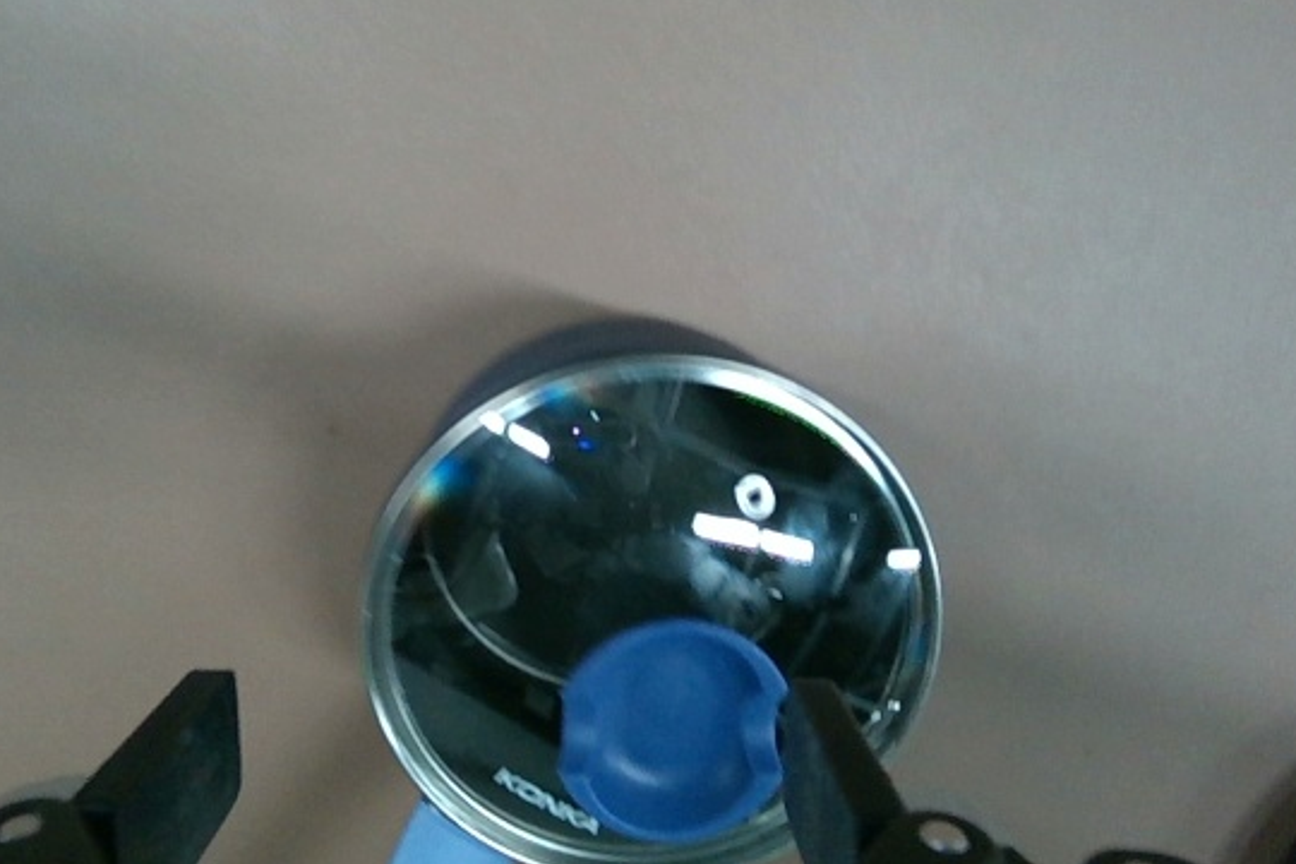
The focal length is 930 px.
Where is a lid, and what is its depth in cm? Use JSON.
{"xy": [620, 490], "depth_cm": 29.1}
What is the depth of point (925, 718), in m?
0.38
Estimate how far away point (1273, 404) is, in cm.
35.4
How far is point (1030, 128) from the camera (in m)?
0.33
